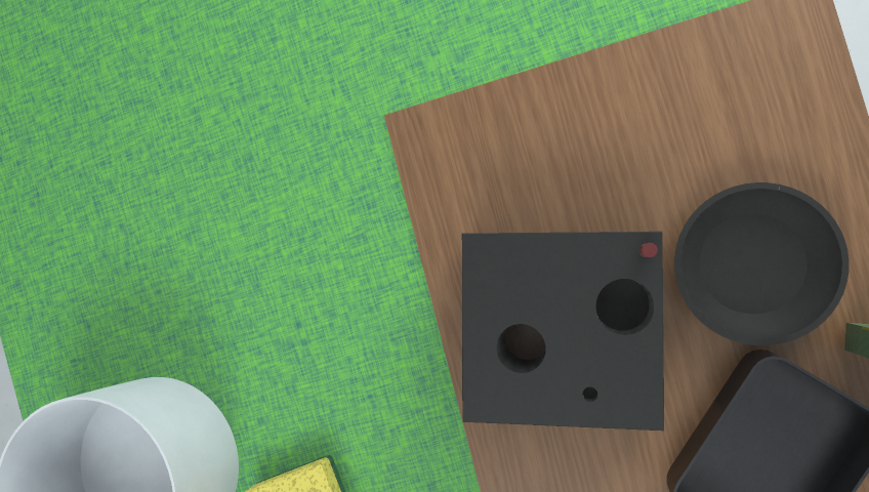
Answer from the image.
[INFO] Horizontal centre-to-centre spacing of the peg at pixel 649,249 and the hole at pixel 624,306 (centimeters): 3.5 cm
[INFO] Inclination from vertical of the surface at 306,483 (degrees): 90°
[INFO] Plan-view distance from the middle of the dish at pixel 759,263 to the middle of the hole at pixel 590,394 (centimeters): 12.8 cm
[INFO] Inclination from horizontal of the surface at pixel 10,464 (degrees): 90°
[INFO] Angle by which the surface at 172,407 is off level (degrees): 89°
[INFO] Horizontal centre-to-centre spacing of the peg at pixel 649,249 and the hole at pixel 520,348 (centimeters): 9.3 cm
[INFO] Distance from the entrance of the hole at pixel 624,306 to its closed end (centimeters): 2.5 cm
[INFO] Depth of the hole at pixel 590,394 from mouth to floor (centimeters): 0.7 cm
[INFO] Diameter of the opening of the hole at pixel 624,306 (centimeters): 3.3 cm
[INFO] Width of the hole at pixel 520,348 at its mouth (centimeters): 2.9 cm
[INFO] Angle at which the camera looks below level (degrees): 79°
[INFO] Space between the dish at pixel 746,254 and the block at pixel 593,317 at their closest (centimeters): 1.1 cm
